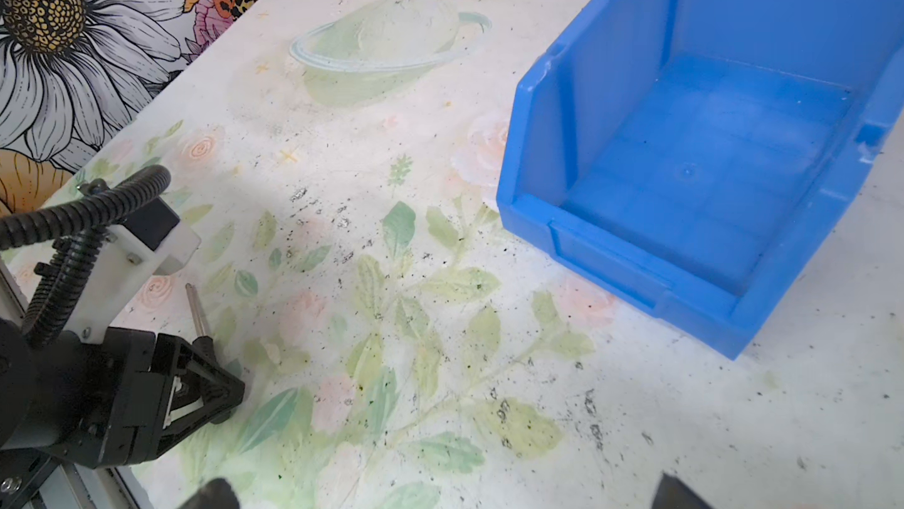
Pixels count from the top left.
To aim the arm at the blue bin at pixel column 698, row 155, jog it 19.0 cm to the right and 1.2 cm up.
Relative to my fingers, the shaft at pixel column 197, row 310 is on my left.
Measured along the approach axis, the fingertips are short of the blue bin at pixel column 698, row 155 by 24.0 cm.
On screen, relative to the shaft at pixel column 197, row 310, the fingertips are lower.
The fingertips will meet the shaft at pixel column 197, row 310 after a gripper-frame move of 21.6 cm to the left, 12.2 cm down and 25.7 cm forward.
